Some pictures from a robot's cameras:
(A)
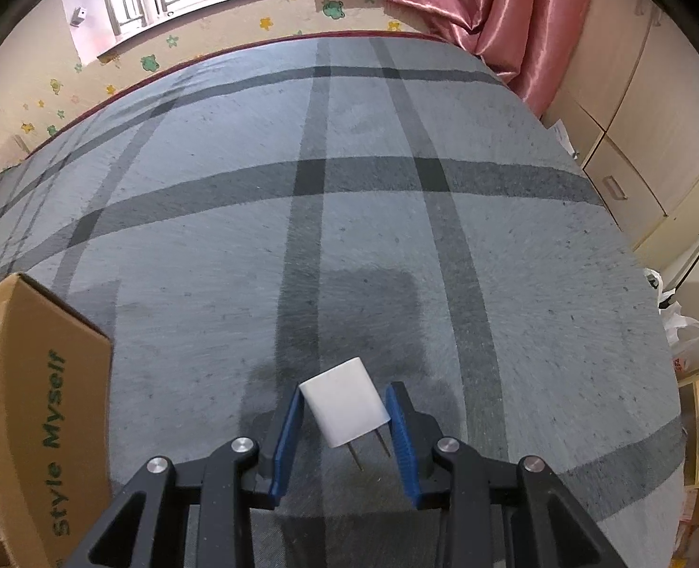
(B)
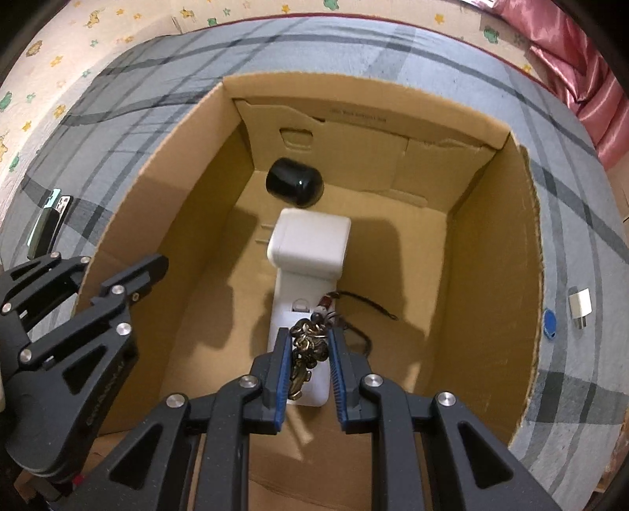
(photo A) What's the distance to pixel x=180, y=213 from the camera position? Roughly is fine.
252 millimetres.
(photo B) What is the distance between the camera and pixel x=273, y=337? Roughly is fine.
161 millimetres.
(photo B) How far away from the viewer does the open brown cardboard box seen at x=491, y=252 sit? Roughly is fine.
117 millimetres.
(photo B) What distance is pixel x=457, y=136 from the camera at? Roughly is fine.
122 millimetres.
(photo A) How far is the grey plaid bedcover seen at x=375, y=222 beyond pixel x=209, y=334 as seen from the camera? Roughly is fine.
45 millimetres.
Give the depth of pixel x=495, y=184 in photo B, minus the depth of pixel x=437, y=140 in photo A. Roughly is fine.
-178 millimetres.
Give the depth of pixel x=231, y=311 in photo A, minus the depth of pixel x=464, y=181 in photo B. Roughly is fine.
40 millimetres.
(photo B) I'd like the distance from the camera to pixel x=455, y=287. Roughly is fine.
166 millimetres.
